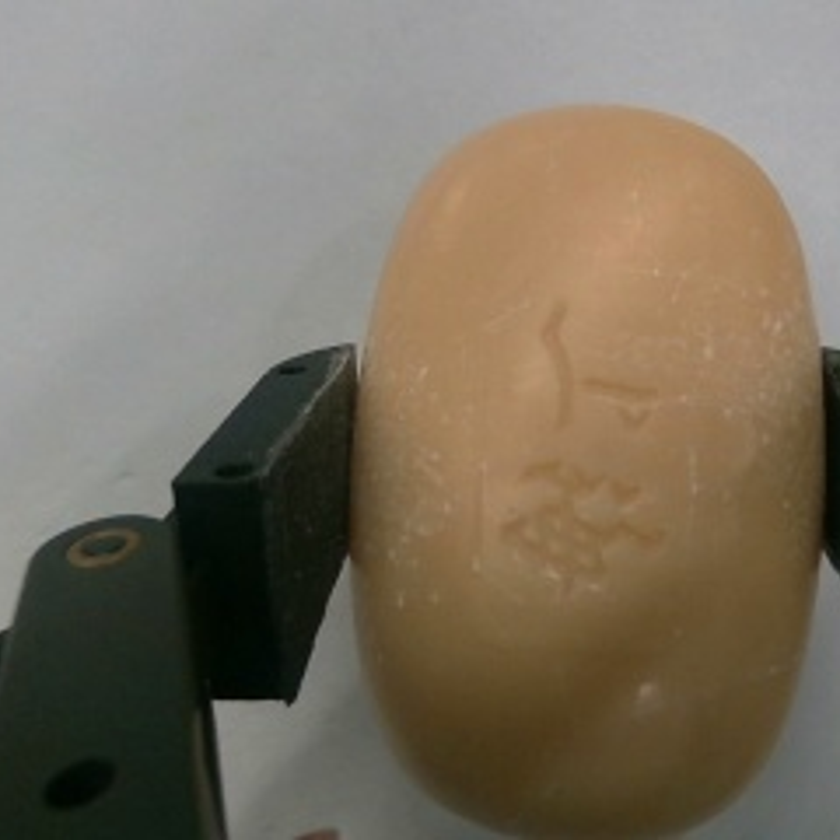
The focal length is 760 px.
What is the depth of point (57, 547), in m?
0.07
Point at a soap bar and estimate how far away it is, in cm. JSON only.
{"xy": [586, 456], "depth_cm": 7.5}
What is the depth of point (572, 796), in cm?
7.8
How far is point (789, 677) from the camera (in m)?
0.08
